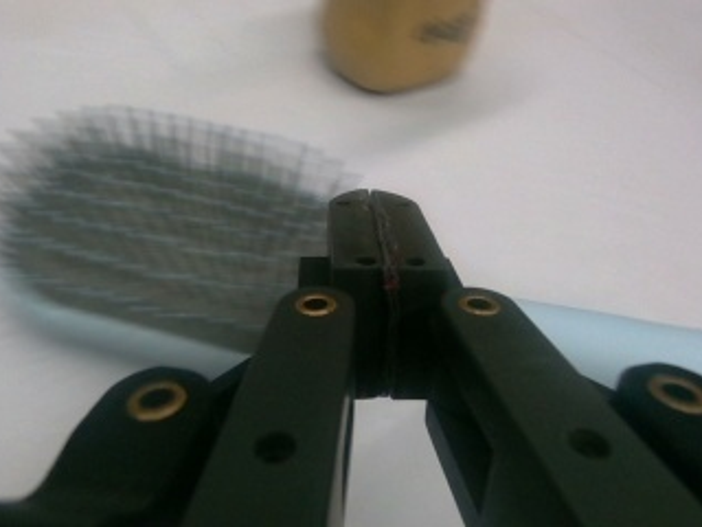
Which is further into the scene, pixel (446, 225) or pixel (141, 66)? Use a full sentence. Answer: Between pixel (446, 225) and pixel (141, 66), the one lying at greater depth is pixel (141, 66).
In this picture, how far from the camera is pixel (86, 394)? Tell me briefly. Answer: Pixel (86, 394) is at a depth of 134 mm.
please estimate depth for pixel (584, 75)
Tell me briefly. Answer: Judging by eye, pixel (584, 75) is 278 mm from the camera.
